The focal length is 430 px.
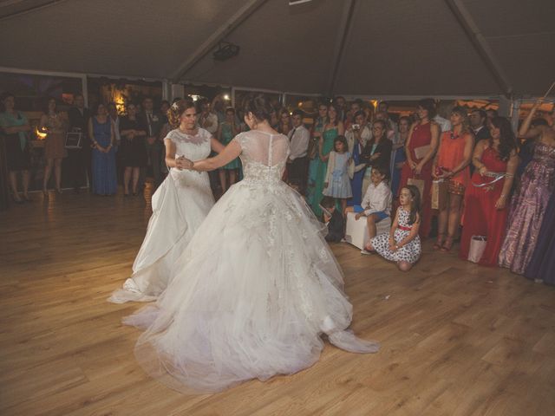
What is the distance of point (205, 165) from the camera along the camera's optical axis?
2.90 metres

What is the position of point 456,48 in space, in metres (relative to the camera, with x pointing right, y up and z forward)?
(3.33, 2.98, 8.02)

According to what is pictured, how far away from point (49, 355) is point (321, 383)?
162cm

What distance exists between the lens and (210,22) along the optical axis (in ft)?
24.2

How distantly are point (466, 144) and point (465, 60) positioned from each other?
4212 millimetres

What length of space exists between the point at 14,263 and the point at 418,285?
3.85 metres

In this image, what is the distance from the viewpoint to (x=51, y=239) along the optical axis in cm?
496

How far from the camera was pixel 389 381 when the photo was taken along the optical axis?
7.88ft

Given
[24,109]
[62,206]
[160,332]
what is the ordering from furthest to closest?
[24,109]
[62,206]
[160,332]

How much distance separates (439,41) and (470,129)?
3819 mm

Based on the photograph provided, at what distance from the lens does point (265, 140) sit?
2.74m

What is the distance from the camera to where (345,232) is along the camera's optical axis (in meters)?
5.36

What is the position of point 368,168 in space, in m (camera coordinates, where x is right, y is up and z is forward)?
(1.27, 0.55, 5.97)

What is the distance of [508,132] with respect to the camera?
4445 millimetres

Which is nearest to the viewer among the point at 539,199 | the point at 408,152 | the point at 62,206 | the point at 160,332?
the point at 160,332

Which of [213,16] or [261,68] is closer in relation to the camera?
[213,16]

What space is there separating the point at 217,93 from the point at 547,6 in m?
6.23

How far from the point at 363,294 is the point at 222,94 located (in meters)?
7.09

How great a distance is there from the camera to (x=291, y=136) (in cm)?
699

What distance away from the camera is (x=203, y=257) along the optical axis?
2705 mm

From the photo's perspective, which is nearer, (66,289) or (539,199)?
(66,289)

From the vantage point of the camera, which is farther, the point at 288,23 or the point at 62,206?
the point at 288,23

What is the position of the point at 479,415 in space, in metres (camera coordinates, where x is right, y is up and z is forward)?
(1.00, -1.03, 2.14)
